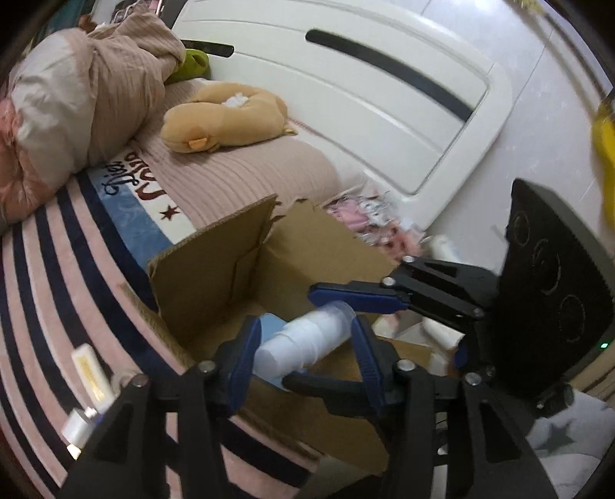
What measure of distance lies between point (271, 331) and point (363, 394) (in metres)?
0.199

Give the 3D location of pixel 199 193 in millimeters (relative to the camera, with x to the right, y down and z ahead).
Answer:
(-181, -112, 358)

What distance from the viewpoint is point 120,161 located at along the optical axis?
0.401 meters

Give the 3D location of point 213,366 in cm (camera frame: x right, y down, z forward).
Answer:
(-3.6, 4.1, 7.9)

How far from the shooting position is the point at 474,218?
0.590m

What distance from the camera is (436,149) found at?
495 millimetres

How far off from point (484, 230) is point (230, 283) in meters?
0.737

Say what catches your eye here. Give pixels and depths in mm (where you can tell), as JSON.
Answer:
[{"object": "tan plush toy", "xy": [223, 115], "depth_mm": 369}, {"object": "white headboard", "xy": [384, 96], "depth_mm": 490}, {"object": "clear cap", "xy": [338, 314]}, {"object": "small tube", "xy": [90, 374]}, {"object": "open cardboard box", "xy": [215, 276], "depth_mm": 216}, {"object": "small white cylinder", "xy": [79, 425]}]

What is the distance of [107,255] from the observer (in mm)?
272

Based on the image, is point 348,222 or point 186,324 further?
point 348,222

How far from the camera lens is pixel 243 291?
30.1cm

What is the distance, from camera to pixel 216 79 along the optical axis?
0.670 m

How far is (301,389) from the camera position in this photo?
104mm

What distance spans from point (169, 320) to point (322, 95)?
0.672m

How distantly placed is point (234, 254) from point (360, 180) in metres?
0.429

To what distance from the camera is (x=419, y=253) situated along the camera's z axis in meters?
0.561

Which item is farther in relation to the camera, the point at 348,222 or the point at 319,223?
the point at 348,222

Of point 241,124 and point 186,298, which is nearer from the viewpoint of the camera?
point 186,298
